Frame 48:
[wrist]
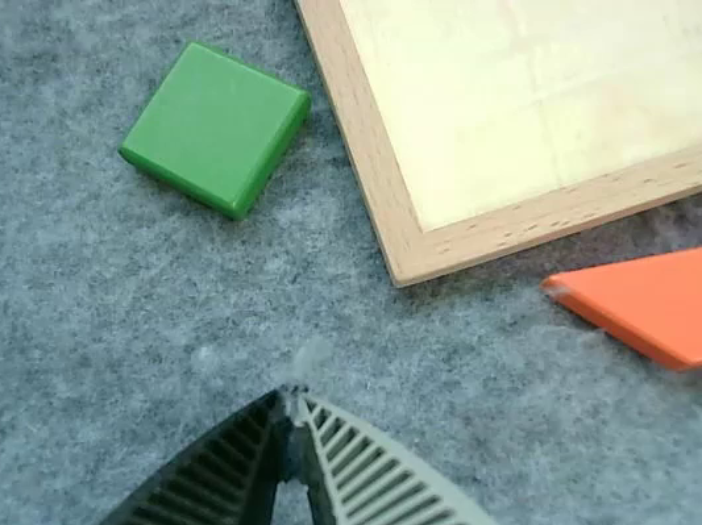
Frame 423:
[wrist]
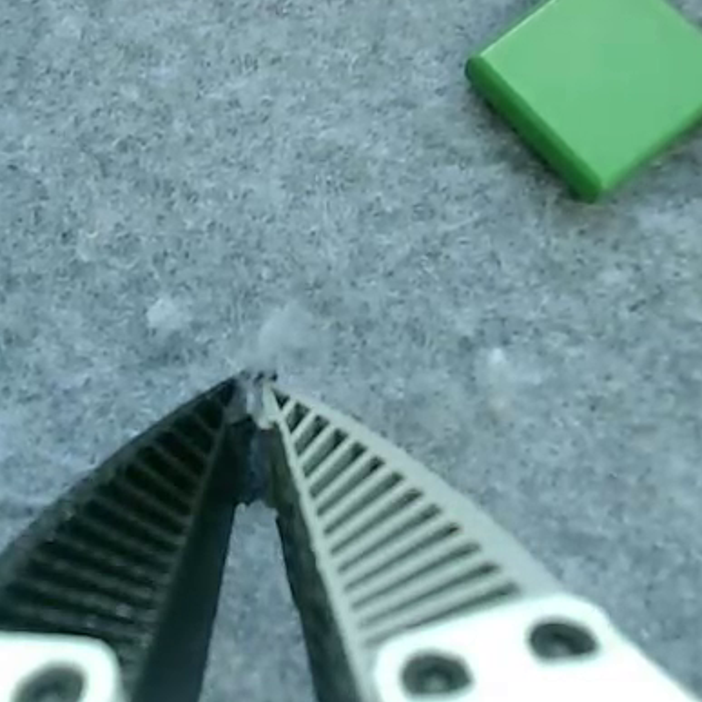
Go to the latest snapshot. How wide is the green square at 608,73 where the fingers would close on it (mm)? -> 36
